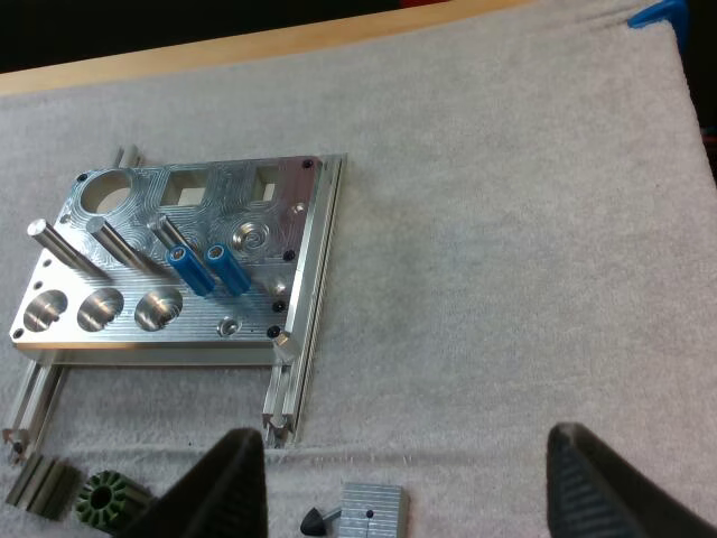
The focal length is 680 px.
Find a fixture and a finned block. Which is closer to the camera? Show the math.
Fixture: pixel (269, 203), depth ~ 57.1 cm
Finned block: pixel (369, 507), depth ~ 44.9 cm
Compare the depths: 44.9 < 57.1
Answer: finned block
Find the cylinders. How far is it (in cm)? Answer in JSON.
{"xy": [231, 271], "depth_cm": 50.6}
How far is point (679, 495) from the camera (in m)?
0.443
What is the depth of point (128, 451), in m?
0.537
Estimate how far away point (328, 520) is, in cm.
46.9
